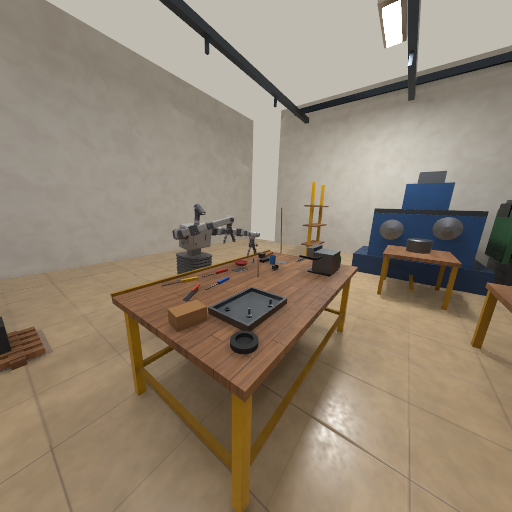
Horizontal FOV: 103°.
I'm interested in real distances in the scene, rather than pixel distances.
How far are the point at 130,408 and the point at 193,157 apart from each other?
271.97 inches

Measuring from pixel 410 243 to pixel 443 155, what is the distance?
360.8 centimetres

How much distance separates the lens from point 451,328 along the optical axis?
270.8 cm

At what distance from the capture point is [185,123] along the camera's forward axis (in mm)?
6295

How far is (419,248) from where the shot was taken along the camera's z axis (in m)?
3.60

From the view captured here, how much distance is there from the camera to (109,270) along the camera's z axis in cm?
458.9

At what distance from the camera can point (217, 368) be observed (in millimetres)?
842

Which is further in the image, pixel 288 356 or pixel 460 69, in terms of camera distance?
pixel 460 69

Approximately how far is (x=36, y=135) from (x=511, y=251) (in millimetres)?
9194

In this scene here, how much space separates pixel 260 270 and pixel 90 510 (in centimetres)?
182.5

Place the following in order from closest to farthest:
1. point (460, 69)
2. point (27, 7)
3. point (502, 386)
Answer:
point (502, 386) → point (27, 7) → point (460, 69)

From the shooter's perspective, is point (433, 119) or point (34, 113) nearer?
point (34, 113)

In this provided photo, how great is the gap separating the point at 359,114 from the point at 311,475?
815.3 cm

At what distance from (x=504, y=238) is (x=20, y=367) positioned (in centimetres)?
734.0

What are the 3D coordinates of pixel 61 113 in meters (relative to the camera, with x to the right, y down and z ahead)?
(-3.980, -2.916, 4.135)

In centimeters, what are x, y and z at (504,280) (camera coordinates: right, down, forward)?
(466.1, 46.0, 379.0)

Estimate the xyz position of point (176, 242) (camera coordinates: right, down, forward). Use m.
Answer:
(-2.645, -0.449, 6.723)

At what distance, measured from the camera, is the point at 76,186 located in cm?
450.2

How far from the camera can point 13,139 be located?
12.153ft

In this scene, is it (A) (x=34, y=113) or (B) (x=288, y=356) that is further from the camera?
(A) (x=34, y=113)

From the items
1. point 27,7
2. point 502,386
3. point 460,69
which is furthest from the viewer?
point 460,69

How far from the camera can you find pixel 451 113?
512.4cm

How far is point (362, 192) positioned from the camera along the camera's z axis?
259.46 inches
